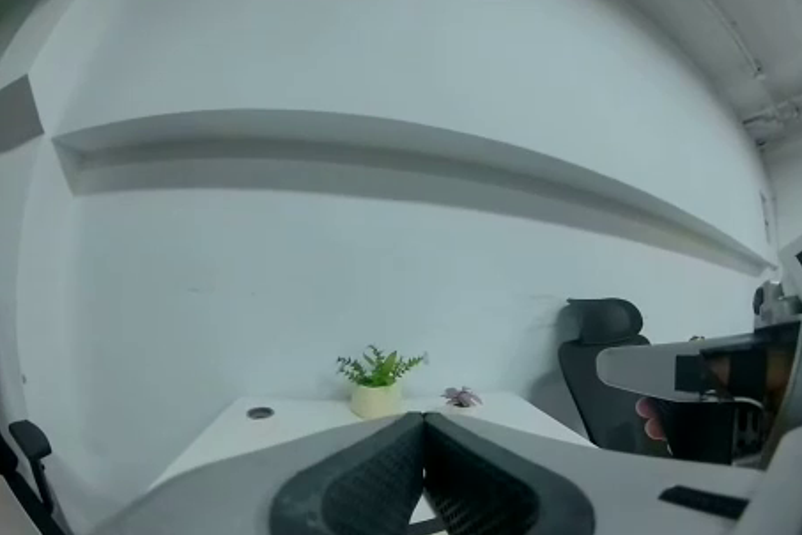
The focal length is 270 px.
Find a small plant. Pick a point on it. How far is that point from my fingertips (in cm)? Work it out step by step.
Where the fingertips would meet: pixel (440, 406), depth ≈ 11.0 cm
Small plant: pixel (379, 369), depth ≈ 64.2 cm
Ahead = object depth - fingertip depth = 64.2 - 11.0 = 53.2 cm
Right of the fingertips ≈ -11.5 cm
Down from the fingertips ≈ 16.1 cm
Distance = sqrt(ahead^2 + right^2 + down^2) = sqrt(53.2^2 + (-11.5)^2 + 16.1^2) = 56.8 cm
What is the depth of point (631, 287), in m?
1.023
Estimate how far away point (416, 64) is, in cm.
61.0
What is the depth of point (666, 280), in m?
1.116
